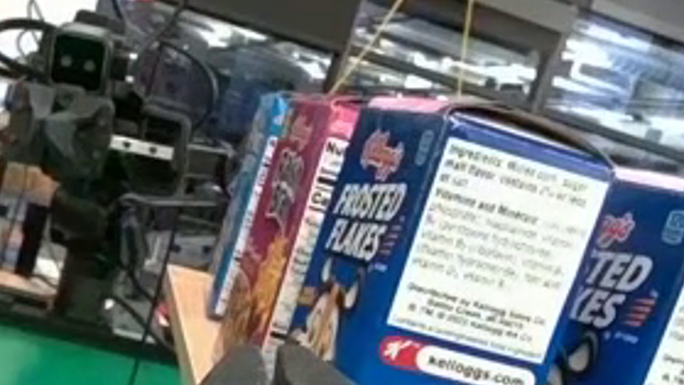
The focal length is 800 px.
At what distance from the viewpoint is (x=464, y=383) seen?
0.187 metres

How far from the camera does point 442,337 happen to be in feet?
0.603

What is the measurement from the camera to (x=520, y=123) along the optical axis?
0.197 m

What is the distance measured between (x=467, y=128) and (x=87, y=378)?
0.525 m

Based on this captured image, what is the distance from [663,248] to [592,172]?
33mm

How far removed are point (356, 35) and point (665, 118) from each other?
183.2 centimetres

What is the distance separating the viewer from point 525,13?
169.17 inches

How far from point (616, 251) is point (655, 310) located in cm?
2.0

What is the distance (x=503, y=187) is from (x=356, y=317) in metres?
0.043

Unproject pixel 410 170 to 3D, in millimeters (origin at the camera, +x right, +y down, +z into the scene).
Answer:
(15, -5, 186)

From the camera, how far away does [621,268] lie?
218mm

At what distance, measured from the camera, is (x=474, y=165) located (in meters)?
0.181

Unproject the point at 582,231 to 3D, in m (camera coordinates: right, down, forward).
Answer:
(0.053, 0.009, 0.193)

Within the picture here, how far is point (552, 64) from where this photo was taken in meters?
4.370

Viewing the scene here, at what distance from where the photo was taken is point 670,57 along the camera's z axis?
4.593 m

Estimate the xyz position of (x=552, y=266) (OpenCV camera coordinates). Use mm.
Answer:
(47, 17, 191)

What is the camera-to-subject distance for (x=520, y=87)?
14.236 feet
